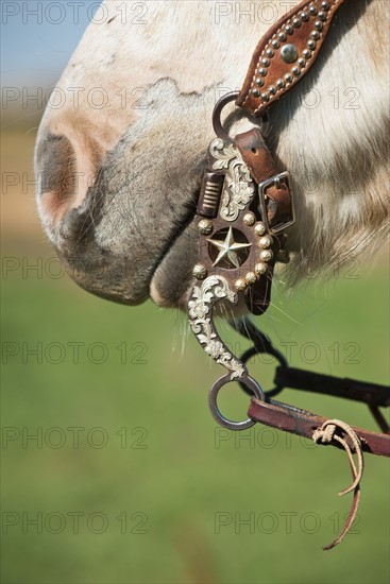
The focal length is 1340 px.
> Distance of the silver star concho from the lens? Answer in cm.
91.5 cm
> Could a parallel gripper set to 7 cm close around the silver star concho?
yes
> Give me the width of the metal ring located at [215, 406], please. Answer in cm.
3.9 cm
